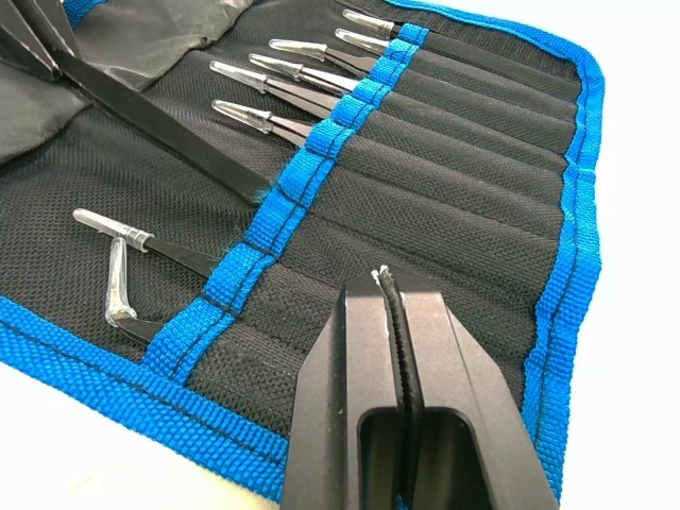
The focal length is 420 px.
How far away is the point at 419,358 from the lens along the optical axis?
0.06 meters

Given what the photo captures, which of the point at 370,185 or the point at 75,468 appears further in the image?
the point at 370,185

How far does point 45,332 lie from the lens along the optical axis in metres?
0.10

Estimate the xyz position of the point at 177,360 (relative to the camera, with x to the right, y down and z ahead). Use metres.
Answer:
(-0.037, 0.024, 0.094)

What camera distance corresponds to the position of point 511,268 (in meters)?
0.12

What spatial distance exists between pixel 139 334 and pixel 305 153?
74 millimetres

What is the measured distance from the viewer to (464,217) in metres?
0.13

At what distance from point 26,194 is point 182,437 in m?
0.09

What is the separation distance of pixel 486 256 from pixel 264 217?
65 millimetres

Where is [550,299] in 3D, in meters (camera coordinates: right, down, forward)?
(0.058, 0.012, 0.112)

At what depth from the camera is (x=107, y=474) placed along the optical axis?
8.3 centimetres

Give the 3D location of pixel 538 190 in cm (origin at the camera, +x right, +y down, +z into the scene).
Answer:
(6.8, -2.2, 14.1)

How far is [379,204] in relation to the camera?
12.7 cm

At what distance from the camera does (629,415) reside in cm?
9.9

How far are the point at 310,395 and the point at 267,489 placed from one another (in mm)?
34

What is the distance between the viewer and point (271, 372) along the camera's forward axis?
95 mm

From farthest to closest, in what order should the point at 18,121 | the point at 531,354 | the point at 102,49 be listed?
the point at 102,49, the point at 18,121, the point at 531,354

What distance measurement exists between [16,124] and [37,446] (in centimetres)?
10.0

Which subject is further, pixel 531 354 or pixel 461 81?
pixel 461 81

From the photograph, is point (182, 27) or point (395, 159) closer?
point (395, 159)

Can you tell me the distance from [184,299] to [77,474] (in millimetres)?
43

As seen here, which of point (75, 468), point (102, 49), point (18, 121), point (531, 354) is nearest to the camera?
point (75, 468)

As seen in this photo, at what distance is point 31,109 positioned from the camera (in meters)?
0.13
